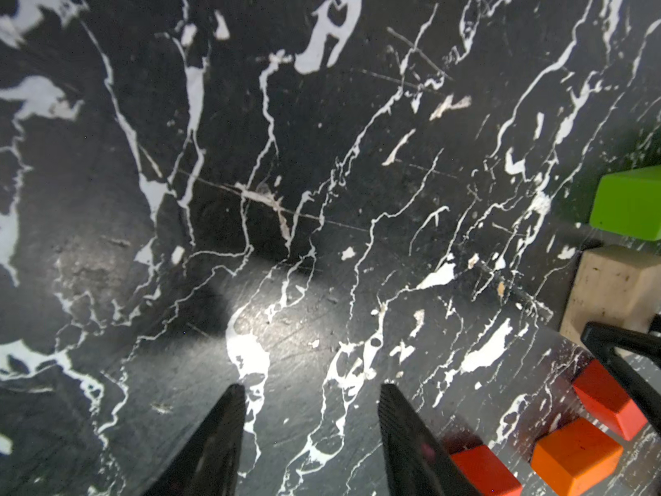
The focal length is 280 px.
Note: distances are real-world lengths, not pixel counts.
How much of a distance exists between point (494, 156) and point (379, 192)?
62mm

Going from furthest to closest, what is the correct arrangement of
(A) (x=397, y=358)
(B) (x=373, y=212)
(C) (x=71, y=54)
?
(A) (x=397, y=358) > (B) (x=373, y=212) > (C) (x=71, y=54)

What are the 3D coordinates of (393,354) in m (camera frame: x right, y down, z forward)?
(0.033, 0.052, 0.149)

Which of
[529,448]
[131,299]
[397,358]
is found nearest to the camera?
[131,299]

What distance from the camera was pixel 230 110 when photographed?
86 mm

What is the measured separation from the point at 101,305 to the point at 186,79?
0.242ft

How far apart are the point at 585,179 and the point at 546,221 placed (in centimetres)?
3.2

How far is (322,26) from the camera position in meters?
0.089

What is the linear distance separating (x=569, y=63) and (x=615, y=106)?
47 millimetres

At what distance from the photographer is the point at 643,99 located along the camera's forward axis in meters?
0.162

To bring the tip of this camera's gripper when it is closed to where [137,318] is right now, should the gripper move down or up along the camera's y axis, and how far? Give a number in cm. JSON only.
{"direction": "up", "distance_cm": 2.6}

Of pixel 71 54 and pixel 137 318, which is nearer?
pixel 71 54

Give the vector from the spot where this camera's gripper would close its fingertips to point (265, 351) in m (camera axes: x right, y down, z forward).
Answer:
(-0.023, -0.008, 0.023)

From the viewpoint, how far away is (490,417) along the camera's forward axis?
208 mm

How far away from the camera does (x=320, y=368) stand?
0.134 meters

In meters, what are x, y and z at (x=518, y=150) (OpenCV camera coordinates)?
(0.090, -0.044, 0.139)

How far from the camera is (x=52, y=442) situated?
9.6cm

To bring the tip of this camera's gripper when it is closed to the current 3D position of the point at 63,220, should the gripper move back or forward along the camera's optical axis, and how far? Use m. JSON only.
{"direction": "back", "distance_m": 0.018}

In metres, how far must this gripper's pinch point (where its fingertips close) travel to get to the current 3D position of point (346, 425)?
0.072

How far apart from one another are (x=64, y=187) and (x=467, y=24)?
5.84 inches

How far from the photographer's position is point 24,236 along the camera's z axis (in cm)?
7.6

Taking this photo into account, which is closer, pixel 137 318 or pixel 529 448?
pixel 137 318

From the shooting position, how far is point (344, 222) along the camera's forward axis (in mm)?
114

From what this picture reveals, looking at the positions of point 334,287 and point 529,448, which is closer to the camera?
point 334,287

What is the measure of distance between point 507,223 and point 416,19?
0.340 ft

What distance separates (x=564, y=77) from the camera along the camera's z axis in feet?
0.445

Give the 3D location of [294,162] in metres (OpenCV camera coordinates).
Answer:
(-0.013, -0.029, 0.099)
